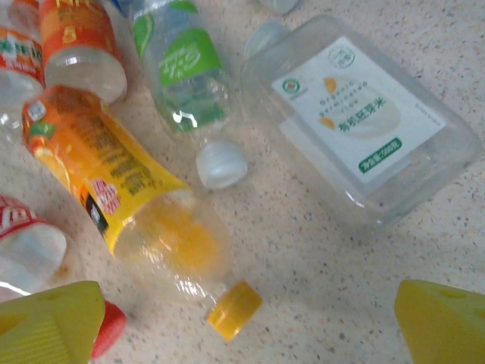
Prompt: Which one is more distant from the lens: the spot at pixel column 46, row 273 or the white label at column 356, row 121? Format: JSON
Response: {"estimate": "spot at pixel column 46, row 273"}

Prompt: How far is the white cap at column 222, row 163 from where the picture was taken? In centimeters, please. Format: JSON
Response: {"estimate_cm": 19}

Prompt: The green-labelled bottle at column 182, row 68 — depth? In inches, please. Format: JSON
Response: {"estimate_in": 8}

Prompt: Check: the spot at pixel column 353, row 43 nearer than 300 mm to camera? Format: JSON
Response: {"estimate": true}

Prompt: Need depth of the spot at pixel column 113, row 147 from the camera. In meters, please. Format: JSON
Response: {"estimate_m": 0.19}

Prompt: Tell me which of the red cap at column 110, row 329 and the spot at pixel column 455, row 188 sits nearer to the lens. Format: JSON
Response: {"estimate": "red cap at column 110, row 329"}

